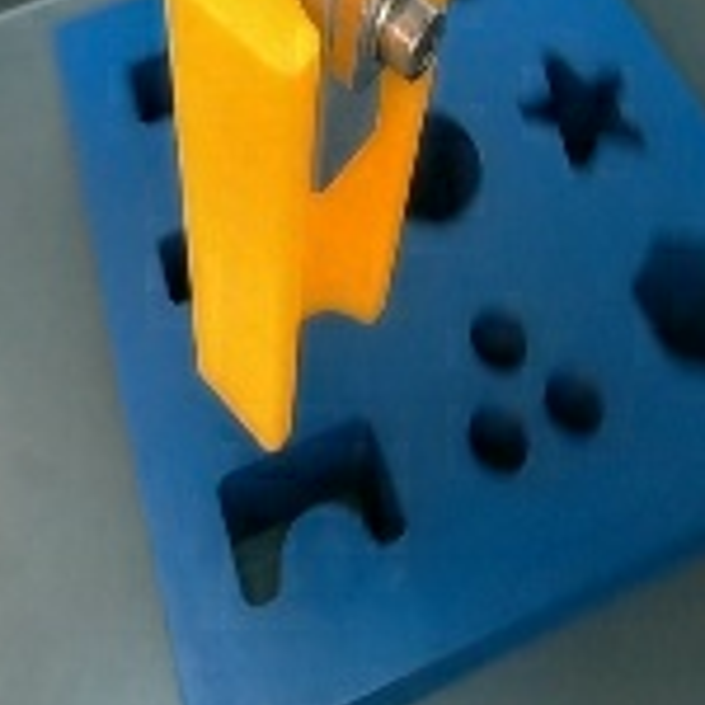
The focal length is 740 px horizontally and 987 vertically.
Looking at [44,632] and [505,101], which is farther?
[505,101]

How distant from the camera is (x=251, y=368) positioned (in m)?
0.17

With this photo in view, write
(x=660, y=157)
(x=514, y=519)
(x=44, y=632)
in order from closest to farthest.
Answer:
(x=514, y=519)
(x=44, y=632)
(x=660, y=157)

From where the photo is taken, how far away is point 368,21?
4.15 inches

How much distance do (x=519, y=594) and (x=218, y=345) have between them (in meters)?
0.10

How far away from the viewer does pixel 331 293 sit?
192mm

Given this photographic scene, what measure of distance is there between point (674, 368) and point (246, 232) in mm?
166

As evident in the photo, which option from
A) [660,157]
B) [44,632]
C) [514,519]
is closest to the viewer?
[514,519]

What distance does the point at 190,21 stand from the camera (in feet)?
0.37

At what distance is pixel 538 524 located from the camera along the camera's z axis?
0.23 meters

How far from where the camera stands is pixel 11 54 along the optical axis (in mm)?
351

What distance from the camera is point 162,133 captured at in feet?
0.89

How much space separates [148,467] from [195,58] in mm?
131

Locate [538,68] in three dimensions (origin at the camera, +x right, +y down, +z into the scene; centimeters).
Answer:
(7.3, -8.5, 29.6)

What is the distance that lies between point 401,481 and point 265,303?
0.313ft

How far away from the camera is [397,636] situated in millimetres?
213

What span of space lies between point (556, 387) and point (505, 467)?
26mm

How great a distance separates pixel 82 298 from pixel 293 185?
20.6 centimetres

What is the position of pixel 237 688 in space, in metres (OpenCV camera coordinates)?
(-0.032, 0.068, 0.204)

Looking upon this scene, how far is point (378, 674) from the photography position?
0.21 meters

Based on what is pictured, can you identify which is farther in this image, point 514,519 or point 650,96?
point 650,96

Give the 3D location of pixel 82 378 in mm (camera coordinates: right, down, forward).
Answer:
(-109, 8, 287)
